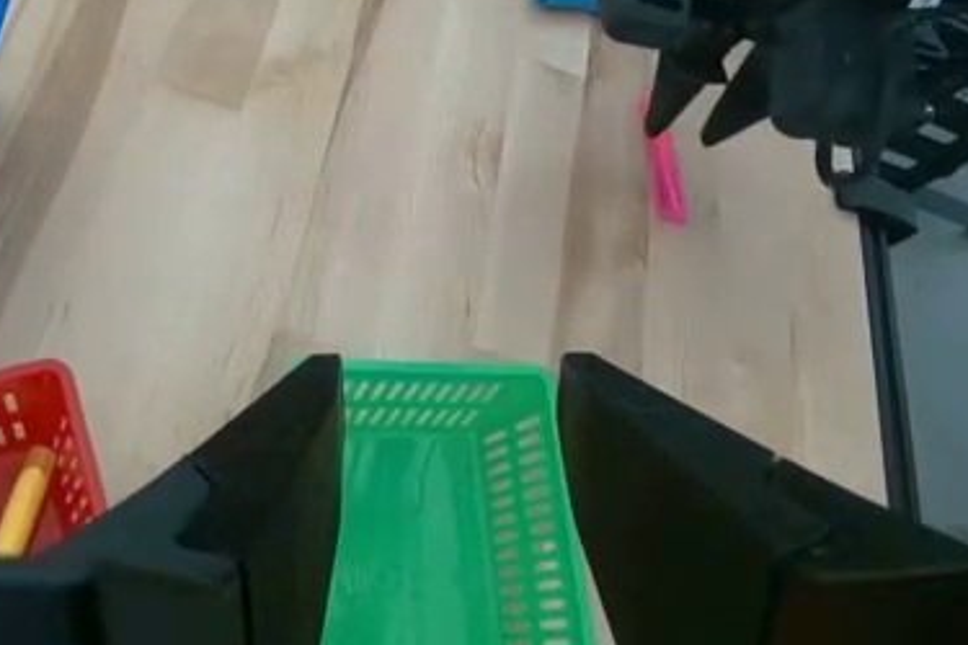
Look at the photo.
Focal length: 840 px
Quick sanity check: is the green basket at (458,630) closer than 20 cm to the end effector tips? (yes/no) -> no
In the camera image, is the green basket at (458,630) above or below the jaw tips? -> below
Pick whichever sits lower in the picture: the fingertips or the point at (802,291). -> the fingertips
